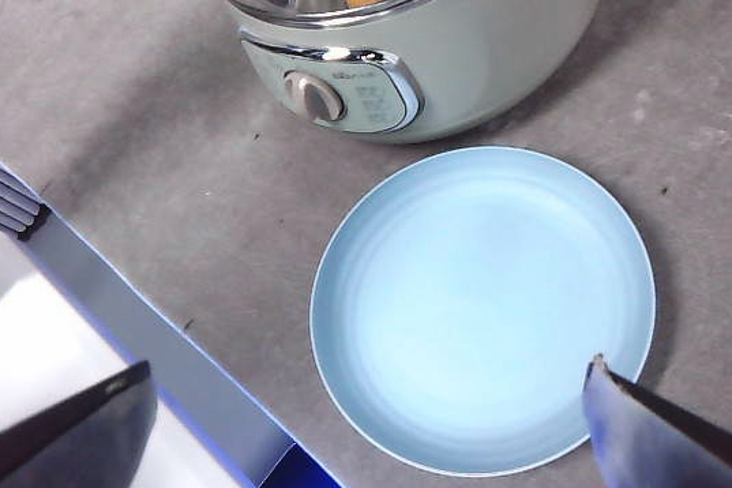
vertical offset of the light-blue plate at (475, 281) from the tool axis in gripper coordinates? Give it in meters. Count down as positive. 0.080
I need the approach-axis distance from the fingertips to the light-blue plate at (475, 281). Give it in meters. 0.239
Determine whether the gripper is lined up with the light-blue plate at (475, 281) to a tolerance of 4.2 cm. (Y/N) N
